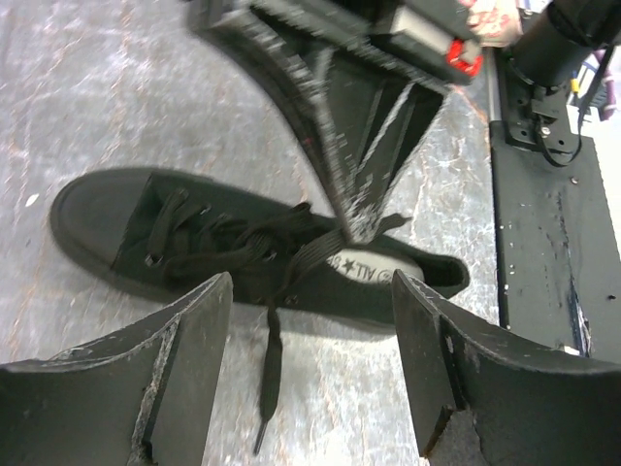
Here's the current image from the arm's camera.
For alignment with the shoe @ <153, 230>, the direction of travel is left.
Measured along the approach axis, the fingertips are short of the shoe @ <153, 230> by 6.0 centimetres.
